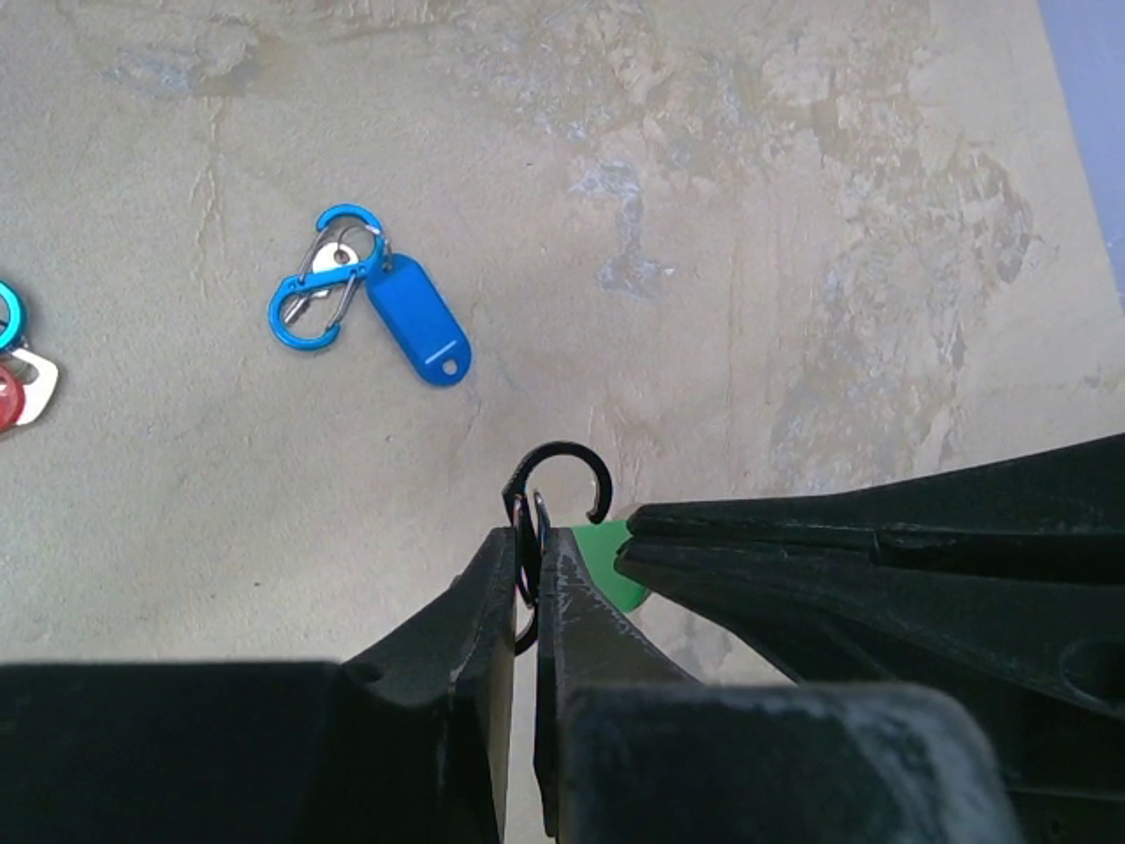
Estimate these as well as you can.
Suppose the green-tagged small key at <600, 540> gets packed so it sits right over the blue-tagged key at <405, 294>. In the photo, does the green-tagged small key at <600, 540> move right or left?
Left

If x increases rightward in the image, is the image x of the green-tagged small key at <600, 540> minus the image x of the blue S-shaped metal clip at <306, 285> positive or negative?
Positive

